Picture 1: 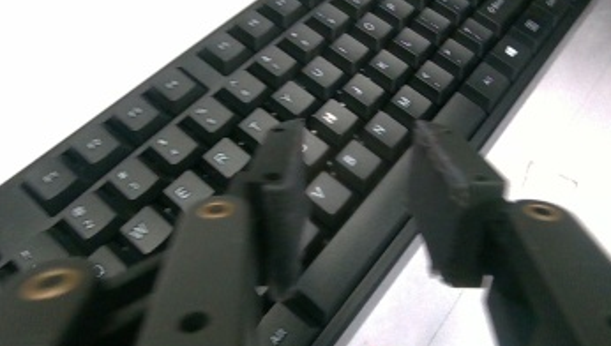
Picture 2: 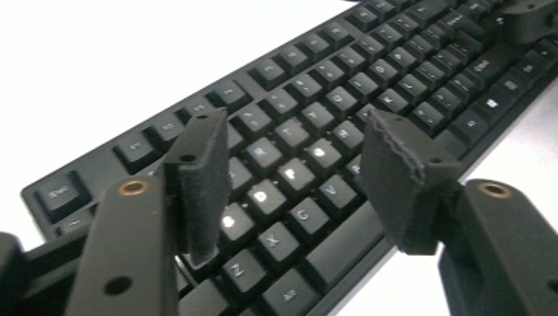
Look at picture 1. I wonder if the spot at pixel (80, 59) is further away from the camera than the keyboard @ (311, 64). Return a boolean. true
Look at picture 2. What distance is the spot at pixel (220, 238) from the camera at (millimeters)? Its depth is about 141 millimeters.
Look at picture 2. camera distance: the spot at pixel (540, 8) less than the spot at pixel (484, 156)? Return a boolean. true
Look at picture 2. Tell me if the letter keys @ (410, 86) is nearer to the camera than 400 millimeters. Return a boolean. true
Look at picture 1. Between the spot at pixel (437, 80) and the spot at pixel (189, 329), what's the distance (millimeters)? Just about 149 millimeters.
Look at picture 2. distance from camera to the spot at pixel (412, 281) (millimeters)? Approximately 156 millimeters.
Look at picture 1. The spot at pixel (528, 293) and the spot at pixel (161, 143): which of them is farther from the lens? That's the spot at pixel (161, 143).
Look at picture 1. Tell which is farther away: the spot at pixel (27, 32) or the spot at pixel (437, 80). Looks like the spot at pixel (27, 32).
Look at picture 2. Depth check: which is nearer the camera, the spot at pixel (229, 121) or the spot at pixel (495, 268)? The spot at pixel (495, 268) is closest.
